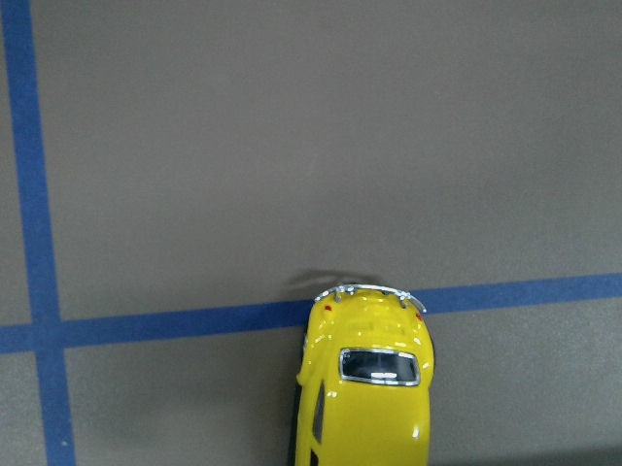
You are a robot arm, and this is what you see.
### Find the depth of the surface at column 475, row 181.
Depth: 17.7 cm.

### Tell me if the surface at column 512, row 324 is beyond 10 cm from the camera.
Yes

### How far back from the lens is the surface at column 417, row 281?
It's 17.6 cm away.

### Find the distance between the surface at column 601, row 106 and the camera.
Around 18.0 cm.

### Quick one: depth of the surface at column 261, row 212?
17.0 cm.

